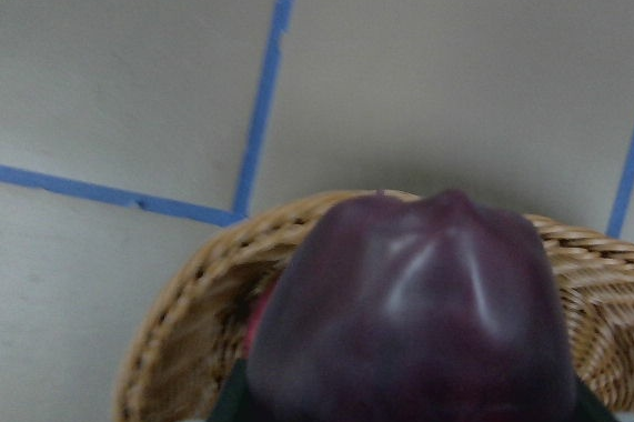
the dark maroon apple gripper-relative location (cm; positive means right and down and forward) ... [0.3, -1.9, -1.8]
